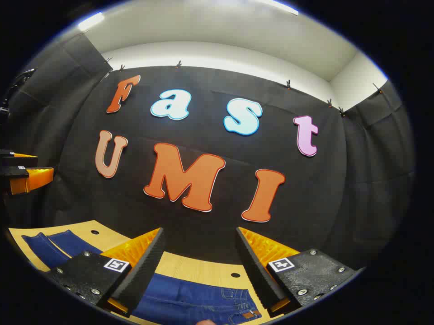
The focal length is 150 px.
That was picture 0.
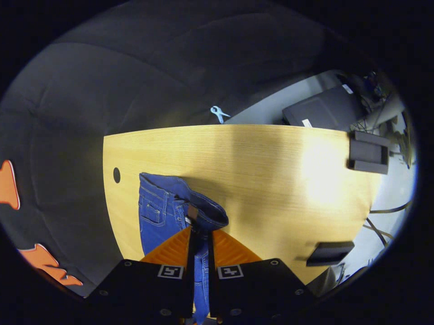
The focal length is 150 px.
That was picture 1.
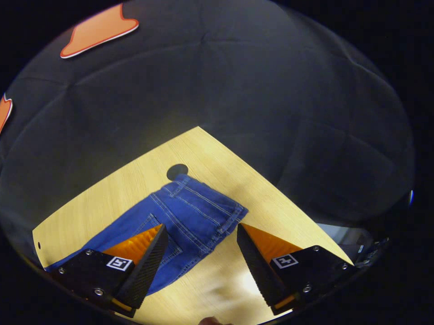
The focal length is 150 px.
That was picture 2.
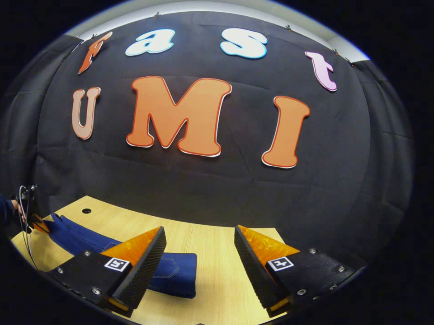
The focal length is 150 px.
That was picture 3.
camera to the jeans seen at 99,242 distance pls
13.2 inches

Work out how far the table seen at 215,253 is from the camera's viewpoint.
19.4 inches

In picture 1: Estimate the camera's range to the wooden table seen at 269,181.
7.5 inches

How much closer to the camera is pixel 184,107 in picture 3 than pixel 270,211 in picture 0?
7.9 inches

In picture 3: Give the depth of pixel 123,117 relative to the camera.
19.1 inches

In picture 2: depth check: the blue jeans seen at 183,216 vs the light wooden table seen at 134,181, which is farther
the light wooden table

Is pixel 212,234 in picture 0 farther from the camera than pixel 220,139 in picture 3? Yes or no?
yes

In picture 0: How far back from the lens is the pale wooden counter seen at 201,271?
20.7 inches

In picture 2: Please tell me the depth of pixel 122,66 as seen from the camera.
6.9 inches

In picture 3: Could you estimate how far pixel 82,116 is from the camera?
18.2 inches

